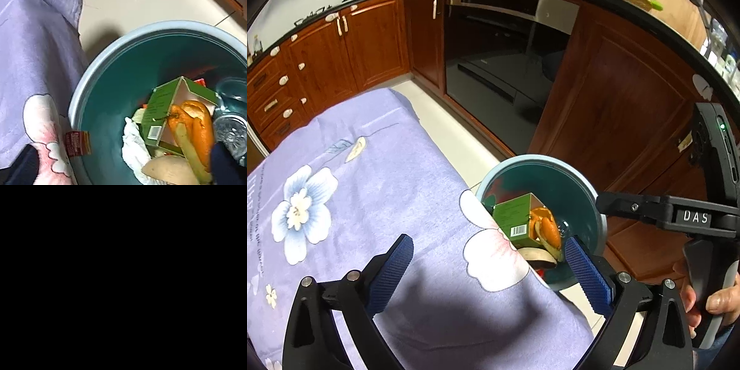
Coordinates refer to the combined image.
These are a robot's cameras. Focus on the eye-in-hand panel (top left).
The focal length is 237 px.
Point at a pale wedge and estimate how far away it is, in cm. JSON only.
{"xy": [172, 170], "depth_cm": 27.6}
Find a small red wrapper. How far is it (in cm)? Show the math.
Pixel: (77, 143)
Endpoints: (76, 130), (79, 156)
Size in pixels = sqrt((79 - 76)**2 + (156 - 130)**2) = 26 px
True size ~ 3.1 cm
Depth = focal length * true size / size in pixels = 237 * 3.1 / 26 = 28.3 cm
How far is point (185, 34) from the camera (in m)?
0.263
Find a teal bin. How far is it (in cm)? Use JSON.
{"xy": [98, 143], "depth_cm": 31.9}
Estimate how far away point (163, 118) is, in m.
0.295
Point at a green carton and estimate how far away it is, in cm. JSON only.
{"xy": [165, 101], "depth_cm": 31.5}
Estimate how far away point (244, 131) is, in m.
0.278
